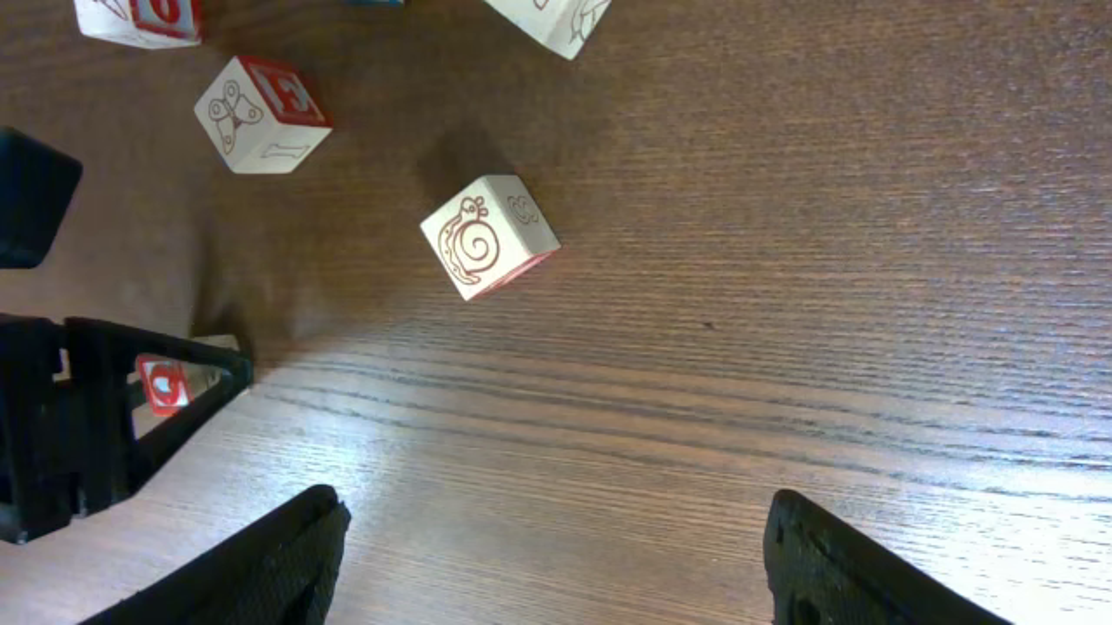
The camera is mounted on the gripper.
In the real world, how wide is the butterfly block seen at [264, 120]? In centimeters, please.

4.1 centimeters

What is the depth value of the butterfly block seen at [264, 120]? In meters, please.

0.203 meters

